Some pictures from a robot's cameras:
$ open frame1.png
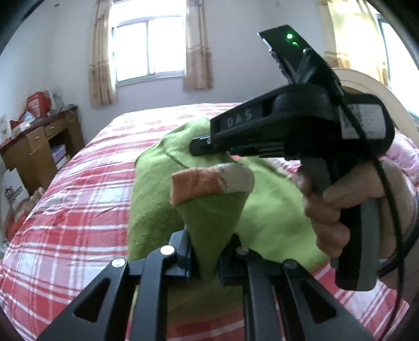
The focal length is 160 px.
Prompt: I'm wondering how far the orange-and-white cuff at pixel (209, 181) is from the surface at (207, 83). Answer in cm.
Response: 212.8 centimetres.

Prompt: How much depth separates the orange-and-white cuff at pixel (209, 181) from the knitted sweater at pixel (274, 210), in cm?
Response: 9.6 centimetres.

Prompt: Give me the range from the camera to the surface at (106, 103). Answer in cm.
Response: 163.0 centimetres.

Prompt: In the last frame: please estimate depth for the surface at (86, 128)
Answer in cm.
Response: 169.6 centimetres.

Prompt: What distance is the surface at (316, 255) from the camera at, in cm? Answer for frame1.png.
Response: 14.2 centimetres.

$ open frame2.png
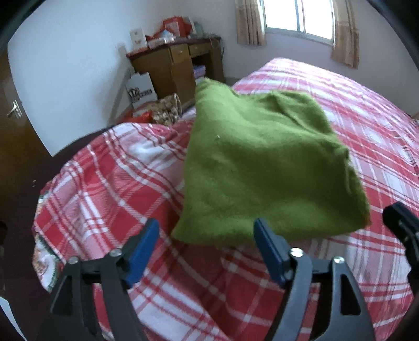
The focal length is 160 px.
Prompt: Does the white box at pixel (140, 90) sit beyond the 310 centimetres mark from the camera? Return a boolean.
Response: False

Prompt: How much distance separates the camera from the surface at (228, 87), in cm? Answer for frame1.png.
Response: 194.4 centimetres.

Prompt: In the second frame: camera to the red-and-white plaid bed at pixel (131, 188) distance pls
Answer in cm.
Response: 16.8 centimetres.

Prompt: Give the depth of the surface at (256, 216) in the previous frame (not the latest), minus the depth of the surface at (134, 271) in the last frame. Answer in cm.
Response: 10.2 centimetres.

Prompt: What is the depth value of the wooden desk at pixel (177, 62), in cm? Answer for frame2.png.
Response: 120.0 centimetres.

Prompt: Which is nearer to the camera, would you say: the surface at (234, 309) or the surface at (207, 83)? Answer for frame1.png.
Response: The surface at (234, 309).

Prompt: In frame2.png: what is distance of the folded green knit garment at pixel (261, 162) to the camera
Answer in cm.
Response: 14.0 centimetres.

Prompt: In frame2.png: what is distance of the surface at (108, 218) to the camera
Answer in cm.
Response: 14.6 centimetres.

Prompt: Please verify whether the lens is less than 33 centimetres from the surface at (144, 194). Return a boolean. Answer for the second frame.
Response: True

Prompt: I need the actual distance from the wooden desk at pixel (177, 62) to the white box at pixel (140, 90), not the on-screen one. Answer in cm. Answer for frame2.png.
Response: 49.2 centimetres.

